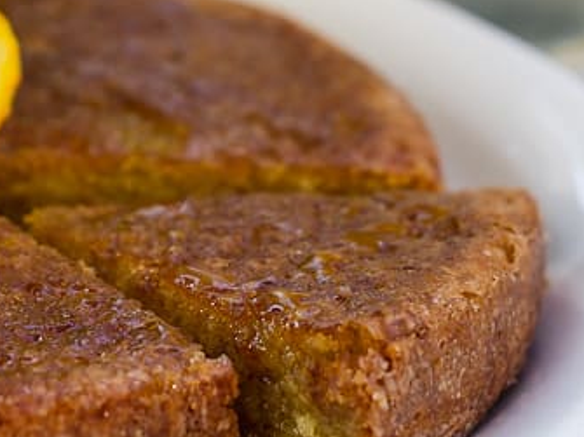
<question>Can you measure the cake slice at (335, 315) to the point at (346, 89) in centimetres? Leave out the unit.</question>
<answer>11</answer>
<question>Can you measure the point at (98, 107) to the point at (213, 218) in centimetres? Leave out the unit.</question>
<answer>5</answer>
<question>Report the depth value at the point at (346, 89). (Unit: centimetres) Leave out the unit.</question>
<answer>67</answer>
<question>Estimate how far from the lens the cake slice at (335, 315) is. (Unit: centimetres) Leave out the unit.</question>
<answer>57</answer>
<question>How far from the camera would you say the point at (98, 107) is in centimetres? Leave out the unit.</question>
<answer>66</answer>
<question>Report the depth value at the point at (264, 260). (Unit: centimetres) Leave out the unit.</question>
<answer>60</answer>
